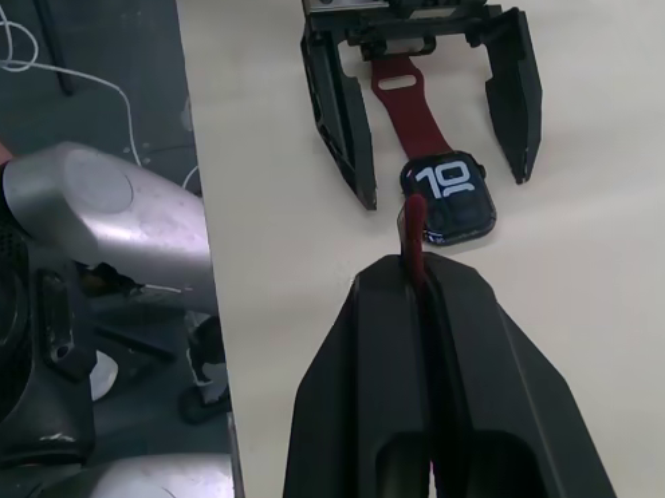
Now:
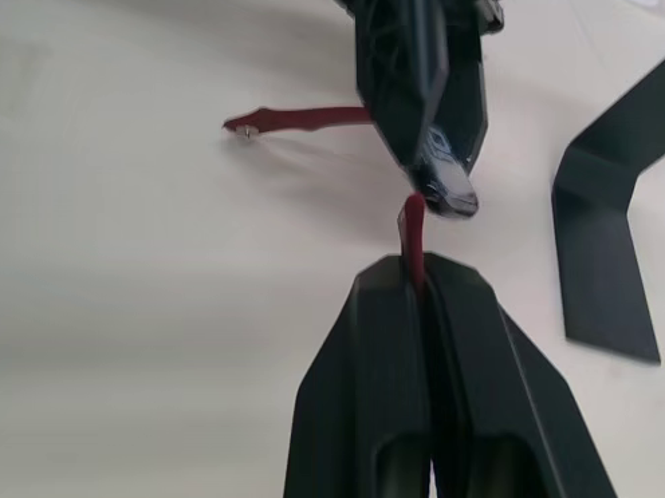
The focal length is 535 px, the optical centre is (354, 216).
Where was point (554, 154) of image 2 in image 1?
out of view
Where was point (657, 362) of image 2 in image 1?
out of view
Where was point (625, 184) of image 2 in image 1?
out of view
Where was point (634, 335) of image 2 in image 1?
out of view
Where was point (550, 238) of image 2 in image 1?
out of view
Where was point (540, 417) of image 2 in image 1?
on the gripper
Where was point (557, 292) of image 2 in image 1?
out of view
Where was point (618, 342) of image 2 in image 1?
out of view
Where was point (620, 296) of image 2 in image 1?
out of view
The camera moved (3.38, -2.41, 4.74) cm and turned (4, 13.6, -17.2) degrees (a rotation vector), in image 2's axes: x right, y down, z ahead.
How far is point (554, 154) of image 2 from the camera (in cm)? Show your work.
Match in image 1: out of view, so can't triangulate
Depth ≈ 31.6 cm
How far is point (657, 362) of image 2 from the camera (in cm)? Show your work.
Match in image 1: out of view, so can't triangulate
Depth ≈ 25.5 cm
